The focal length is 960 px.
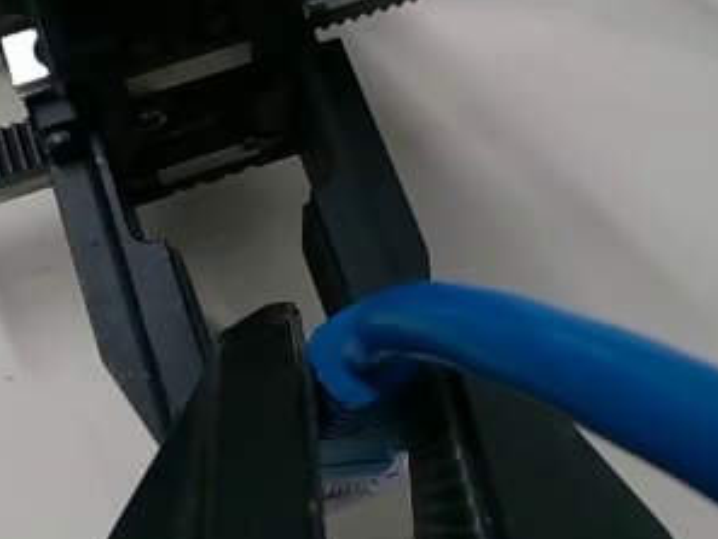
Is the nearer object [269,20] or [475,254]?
[269,20]

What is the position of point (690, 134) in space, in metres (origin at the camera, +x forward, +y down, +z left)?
(0.210, -0.029, -0.070)

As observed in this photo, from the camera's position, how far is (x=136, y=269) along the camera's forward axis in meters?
0.13

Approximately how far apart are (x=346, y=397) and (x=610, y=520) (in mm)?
24

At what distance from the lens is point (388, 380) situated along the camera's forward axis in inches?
3.15

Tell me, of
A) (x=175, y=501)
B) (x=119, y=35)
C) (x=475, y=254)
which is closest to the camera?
(x=175, y=501)

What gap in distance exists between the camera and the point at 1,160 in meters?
0.15

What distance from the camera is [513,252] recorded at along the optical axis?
195 millimetres

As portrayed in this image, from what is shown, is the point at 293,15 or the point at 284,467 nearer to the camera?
the point at 284,467

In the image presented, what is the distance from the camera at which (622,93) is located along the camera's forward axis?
216mm

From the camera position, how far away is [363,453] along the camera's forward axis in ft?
0.31

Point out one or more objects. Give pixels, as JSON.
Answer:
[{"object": "blue cable", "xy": [651, 421]}]

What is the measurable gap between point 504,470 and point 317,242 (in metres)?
0.07

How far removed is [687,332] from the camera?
185mm

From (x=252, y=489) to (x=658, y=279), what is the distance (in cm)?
14.1

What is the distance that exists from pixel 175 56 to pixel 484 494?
3.24 inches

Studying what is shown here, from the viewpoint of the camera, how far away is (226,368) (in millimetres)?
78

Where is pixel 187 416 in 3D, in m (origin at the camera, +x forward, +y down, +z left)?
(0.075, 0.012, 0.014)
